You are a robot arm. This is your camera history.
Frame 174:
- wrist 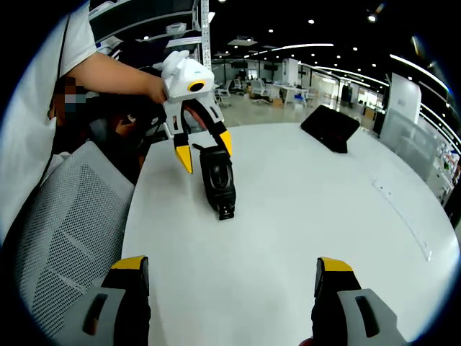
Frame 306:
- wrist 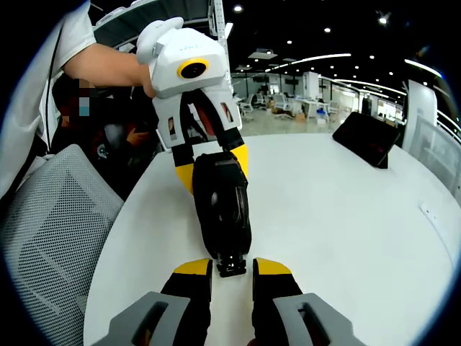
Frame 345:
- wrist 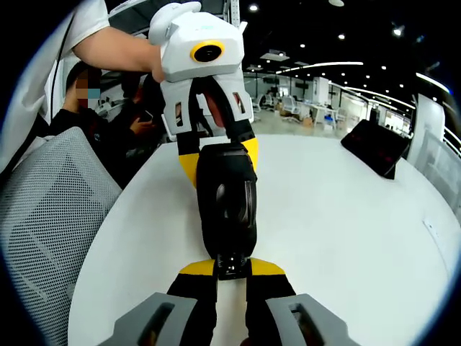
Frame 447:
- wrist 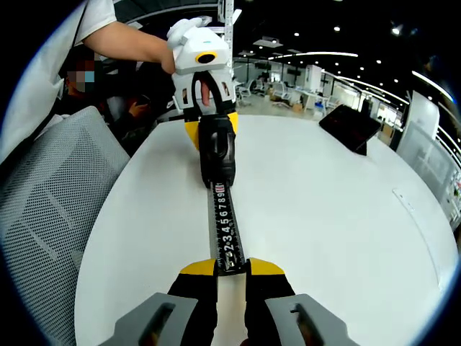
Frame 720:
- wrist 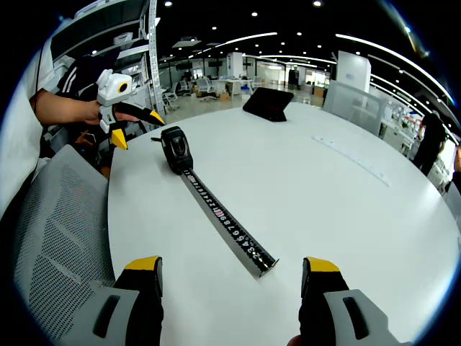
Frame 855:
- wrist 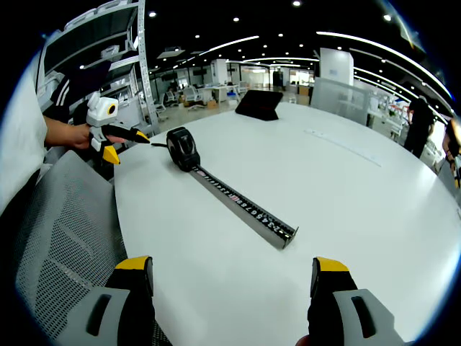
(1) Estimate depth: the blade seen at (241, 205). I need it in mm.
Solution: 216
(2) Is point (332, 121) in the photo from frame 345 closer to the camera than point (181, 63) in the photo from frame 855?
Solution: Yep
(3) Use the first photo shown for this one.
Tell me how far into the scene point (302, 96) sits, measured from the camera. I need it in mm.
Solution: 3560
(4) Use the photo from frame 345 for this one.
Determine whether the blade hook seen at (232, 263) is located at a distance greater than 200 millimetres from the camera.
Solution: Nope
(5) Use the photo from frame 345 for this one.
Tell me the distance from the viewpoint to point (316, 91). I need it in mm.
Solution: 4034
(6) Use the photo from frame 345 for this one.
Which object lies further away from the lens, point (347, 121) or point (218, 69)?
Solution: point (347, 121)
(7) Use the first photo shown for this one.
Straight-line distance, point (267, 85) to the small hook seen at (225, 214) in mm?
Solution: 4691
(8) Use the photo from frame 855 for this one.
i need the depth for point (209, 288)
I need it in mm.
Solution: 132
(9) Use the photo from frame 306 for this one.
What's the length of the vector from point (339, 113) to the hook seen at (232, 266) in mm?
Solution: 5386
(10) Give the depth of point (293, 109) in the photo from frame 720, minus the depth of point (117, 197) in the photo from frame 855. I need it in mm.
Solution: 422
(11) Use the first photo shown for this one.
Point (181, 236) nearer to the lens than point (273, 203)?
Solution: Yep
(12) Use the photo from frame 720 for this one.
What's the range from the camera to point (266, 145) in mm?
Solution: 371
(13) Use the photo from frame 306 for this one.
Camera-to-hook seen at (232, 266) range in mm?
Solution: 123
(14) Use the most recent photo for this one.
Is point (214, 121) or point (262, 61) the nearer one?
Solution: point (214, 121)
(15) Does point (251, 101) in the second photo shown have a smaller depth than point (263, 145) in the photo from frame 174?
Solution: Nope
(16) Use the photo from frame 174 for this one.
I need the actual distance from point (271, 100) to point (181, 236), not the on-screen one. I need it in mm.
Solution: 4418
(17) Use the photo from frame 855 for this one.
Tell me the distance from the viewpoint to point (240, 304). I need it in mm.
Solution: 117
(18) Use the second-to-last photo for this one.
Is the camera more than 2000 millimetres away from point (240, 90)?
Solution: Yep
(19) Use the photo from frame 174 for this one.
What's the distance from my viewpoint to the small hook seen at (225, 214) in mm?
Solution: 234
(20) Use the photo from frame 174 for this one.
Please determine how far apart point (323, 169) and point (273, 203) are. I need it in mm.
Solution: 183
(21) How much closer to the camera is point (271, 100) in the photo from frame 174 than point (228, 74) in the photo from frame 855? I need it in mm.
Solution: 998
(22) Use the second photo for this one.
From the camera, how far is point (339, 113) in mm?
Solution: 3604
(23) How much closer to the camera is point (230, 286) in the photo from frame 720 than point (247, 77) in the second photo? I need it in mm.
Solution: 4363
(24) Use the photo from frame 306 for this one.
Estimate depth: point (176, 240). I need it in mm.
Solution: 171
